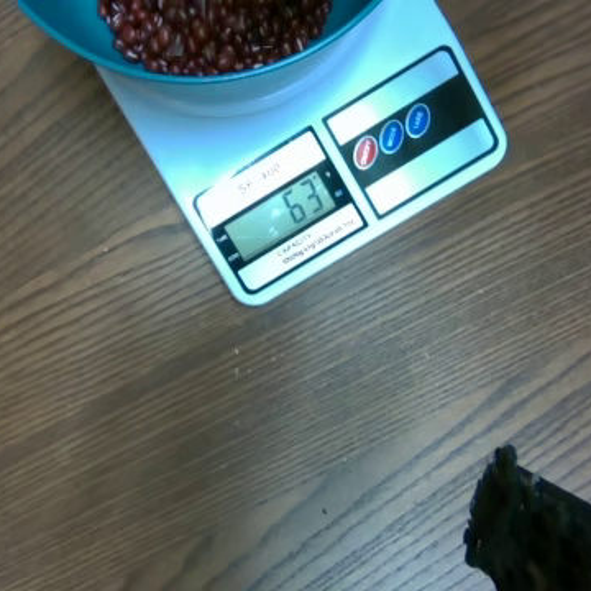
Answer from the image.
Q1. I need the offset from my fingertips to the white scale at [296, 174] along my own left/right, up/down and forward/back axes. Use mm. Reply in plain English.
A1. 32 mm right, 12 mm up and 186 mm forward, gripper frame.

